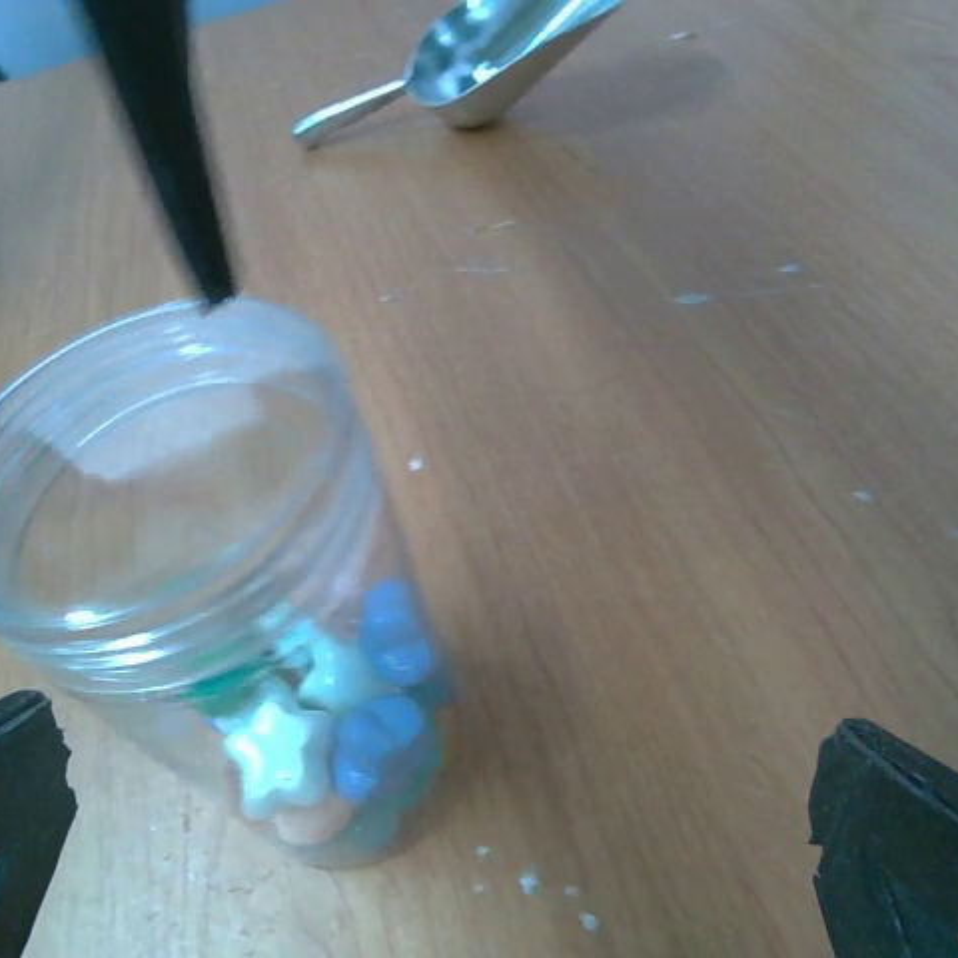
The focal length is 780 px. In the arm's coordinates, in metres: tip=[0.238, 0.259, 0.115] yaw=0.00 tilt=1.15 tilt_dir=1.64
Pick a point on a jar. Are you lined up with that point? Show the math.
Jar: pixel (250, 613)
Where the gripper would land if lowered straight down: (520, 926)
Offset right in the image ≈ -0.027 m
Offset up in the image ≈ 0.020 m
Image right, in the arm's axes = (cos(yaw), sin(yaw)) = (cos(0.00), sin(0.00)) = (1.000, 0.000)
Image up, in the arm's axes = (-sin(yaw), cos(yaw)) = (0.000, 1.000)
Move = offset right · image right + offset up · image up = -0.027 · (1.000, 0.000) + 0.020 · (0.000, 1.000) = (-0.027, 0.020) m
Target = tip + move = (0.238, 0.259) + (-0.027, 0.020) = (0.211, 0.279) m
Length of the move = √((-0.027)² + 0.020²) = 0.034 m
Lined up (within 0.02 m)? 0.034 ≥ 0.02, so no
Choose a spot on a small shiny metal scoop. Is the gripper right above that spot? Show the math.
Small shiny metal scoop: pixel (485, 50)
Where the gripper would land if lowered straight down: (520, 926)
Offset right in the image ≈ 0.007 m, ignoring height (the point only appears left of the landing spot because of the viewpoint)
Offset up in the image ≈ 0.378 m
Image right, in the arm's axes = (cos(yaw), sin(yaw)) = (cos(0.00), sin(0.00)) = (1.000, 0.000)
Image up, in the arm's axes = (-sin(yaw), cos(yaw)) = (0.000, 1.000)
Move = offset right · image right + offset up · image up = 0.007 · (1.000, 0.000) + 0.378 · (0.000, 1.000) = (0.007, 0.378) m
Target = tip + move = (0.238, 0.259) + (0.007, 0.378) = (0.245, 0.637) m
Length of the move = √(0.007² + 0.378²) = 0.378 m
Lined up (within 0.02 m)? 0.378 ≥ 0.02, so no
